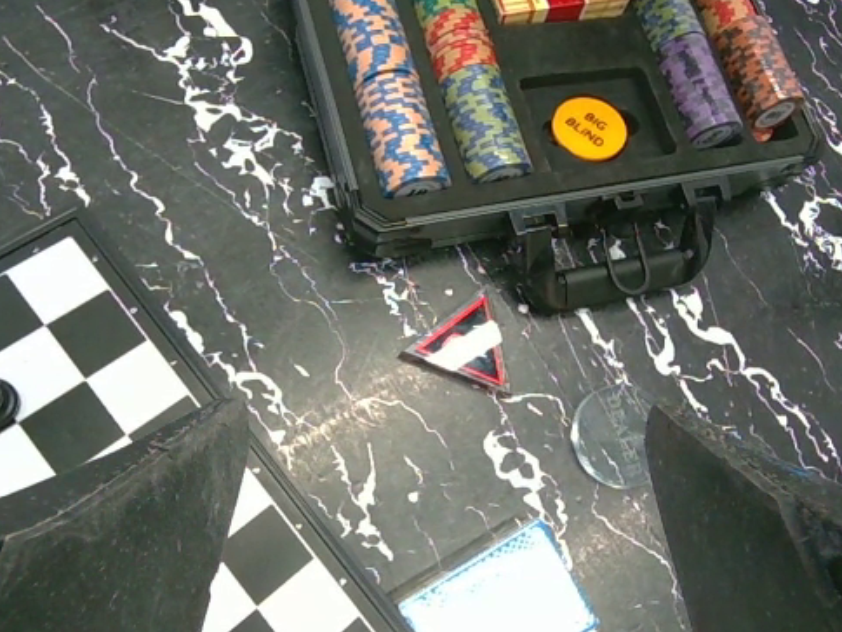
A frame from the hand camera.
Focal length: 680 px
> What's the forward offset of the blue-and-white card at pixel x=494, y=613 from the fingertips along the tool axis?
Approximately 0.035 m.
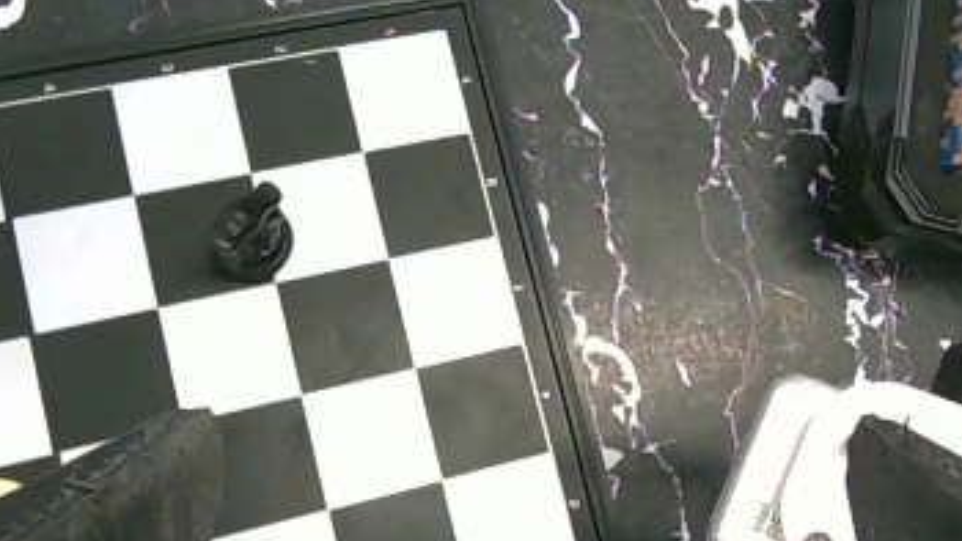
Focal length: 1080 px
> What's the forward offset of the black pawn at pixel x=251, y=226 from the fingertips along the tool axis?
Approximately 0.128 m.
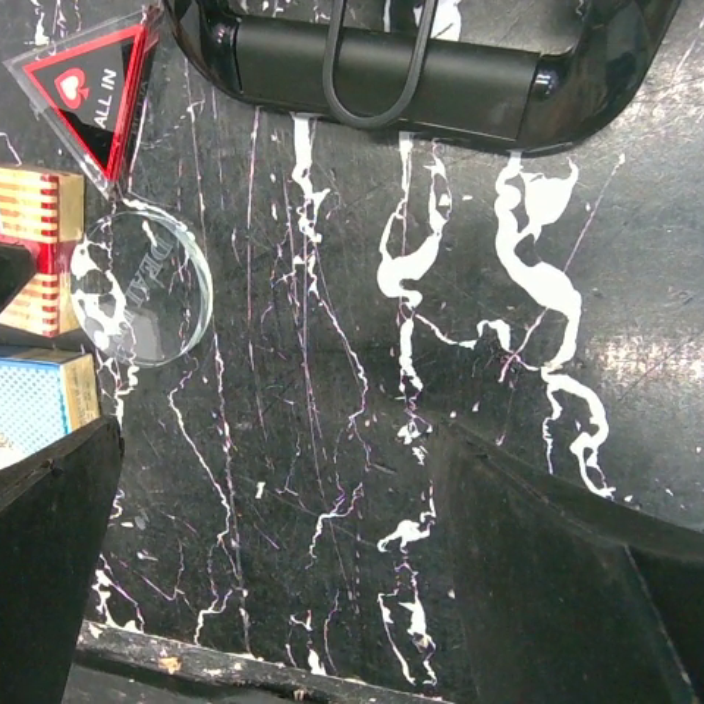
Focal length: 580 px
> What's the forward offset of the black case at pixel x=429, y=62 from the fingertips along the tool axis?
Approximately 0.082 m.
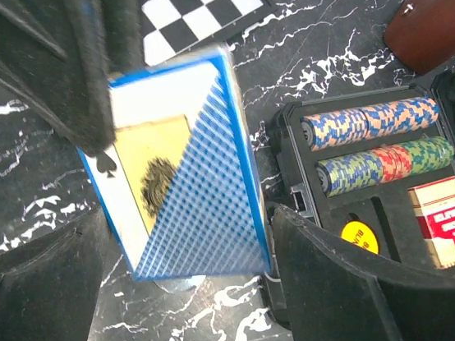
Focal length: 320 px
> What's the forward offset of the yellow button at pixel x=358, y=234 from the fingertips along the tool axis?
Approximately 0.092 m.
